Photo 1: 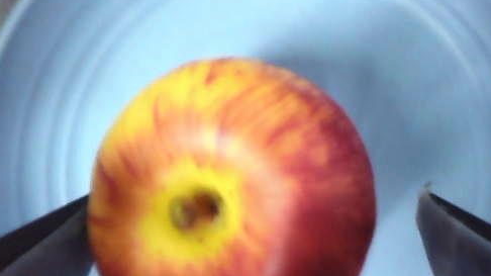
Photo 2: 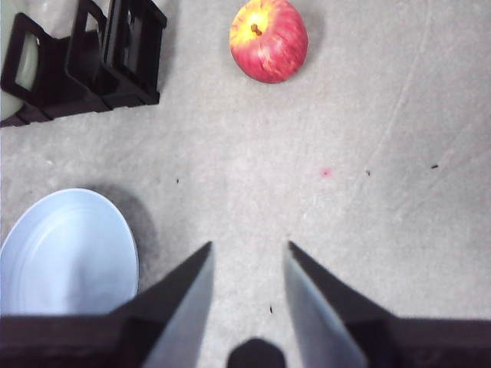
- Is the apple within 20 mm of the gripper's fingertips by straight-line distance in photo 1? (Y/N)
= N
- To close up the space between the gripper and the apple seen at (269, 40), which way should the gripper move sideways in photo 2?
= right
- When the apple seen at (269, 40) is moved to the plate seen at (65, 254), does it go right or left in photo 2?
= left
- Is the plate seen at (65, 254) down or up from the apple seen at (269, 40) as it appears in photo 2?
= down
